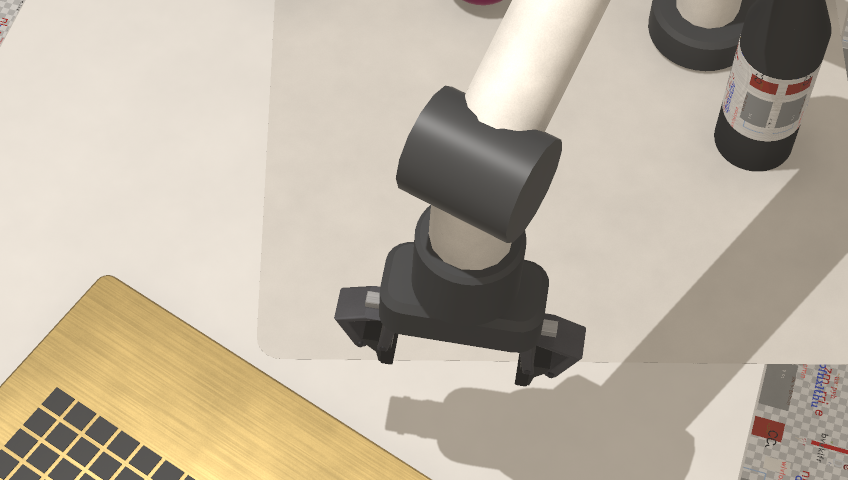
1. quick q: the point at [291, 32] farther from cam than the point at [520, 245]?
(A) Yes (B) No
A
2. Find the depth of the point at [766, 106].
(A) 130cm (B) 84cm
A
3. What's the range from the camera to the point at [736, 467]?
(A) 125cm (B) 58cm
A
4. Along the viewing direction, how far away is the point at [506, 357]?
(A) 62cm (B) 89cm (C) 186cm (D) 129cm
D
